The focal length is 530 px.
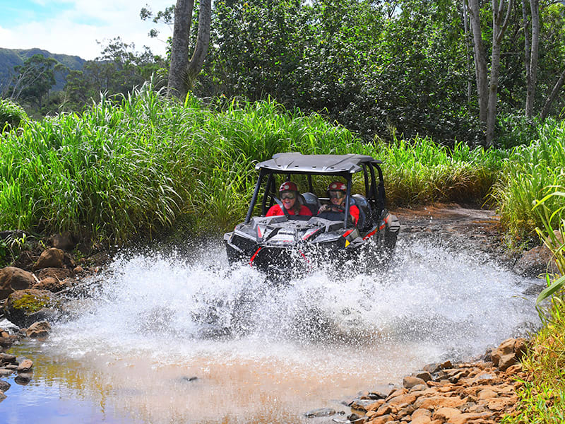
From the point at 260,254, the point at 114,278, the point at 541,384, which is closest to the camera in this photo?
the point at 541,384

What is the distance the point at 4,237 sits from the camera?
20.0 feet

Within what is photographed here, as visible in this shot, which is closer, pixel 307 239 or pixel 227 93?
pixel 307 239

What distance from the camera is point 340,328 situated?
4684 mm

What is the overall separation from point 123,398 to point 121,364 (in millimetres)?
545

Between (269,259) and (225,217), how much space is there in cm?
249

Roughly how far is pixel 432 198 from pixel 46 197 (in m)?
7.44

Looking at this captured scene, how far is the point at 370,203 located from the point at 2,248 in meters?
4.38

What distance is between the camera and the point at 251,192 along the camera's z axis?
309 inches

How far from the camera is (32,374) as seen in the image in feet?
12.2

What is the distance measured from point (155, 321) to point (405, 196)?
7008 mm

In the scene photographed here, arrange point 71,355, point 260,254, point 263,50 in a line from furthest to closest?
point 263,50
point 260,254
point 71,355

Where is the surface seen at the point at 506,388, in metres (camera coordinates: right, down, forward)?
(1.19, 0.93, 2.80)

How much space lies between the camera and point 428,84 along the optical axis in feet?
47.9

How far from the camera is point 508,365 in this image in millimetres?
3166

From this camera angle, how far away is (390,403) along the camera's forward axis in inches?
120

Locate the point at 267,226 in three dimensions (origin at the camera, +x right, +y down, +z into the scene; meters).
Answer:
(-0.15, 0.14, 5.29)

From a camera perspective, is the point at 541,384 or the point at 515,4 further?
the point at 515,4

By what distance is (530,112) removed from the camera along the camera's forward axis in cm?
1558

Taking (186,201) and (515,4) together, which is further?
(515,4)

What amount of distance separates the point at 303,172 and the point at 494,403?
3282 mm

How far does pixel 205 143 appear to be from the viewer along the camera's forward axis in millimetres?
7832

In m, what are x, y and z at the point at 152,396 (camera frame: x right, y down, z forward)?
(-0.84, 1.19, 3.41)
